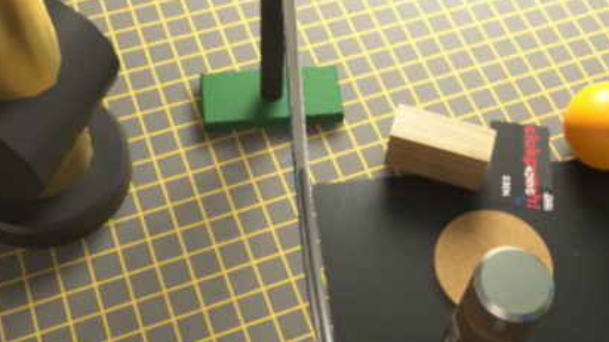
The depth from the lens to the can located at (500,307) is 56 centimetres.
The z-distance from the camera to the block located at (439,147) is 72 centimetres.
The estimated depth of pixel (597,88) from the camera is 74 centimetres.
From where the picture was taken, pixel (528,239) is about 73 centimetres away.
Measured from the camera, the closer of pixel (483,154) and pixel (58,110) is pixel (58,110).
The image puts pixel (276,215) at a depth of 74 centimetres.
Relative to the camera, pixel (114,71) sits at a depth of 67 centimetres.
